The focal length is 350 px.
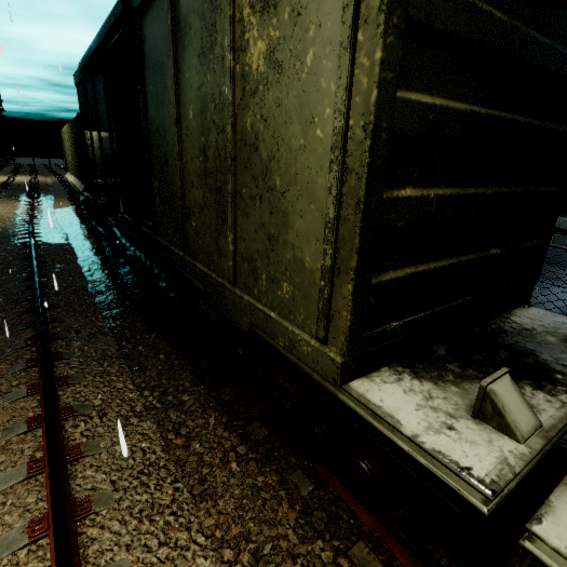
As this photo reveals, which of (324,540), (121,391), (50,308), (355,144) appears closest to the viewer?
(355,144)

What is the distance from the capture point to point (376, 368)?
2.55 m

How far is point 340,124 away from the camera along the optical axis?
1906mm

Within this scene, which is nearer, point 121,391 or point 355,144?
point 355,144

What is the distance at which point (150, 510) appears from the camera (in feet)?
9.93

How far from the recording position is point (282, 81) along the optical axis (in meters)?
2.32

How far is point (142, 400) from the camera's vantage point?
4418 mm

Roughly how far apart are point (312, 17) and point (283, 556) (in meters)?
3.76

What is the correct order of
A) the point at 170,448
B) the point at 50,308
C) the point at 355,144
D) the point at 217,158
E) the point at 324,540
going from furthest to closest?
1. the point at 50,308
2. the point at 170,448
3. the point at 217,158
4. the point at 324,540
5. the point at 355,144

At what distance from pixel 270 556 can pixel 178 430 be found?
5.60 ft

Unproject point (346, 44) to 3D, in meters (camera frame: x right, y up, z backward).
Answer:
(0.32, 1.24, -1.79)

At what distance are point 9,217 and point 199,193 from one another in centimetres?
1631

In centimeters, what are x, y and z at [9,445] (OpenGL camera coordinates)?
(-284, -167, -354)

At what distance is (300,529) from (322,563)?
290 millimetres

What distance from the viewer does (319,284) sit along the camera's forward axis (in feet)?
7.74

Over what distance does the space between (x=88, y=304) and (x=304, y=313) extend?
619cm

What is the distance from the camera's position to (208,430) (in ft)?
12.8

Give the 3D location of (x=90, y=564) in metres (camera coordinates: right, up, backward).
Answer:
(-1.43, -2.08, -2.55)

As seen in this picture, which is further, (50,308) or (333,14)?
(50,308)

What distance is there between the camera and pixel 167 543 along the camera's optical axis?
109 inches

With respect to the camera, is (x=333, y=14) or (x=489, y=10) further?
(x=489, y=10)

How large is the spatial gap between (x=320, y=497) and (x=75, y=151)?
16.9 meters

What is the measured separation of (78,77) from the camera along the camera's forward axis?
8.85m
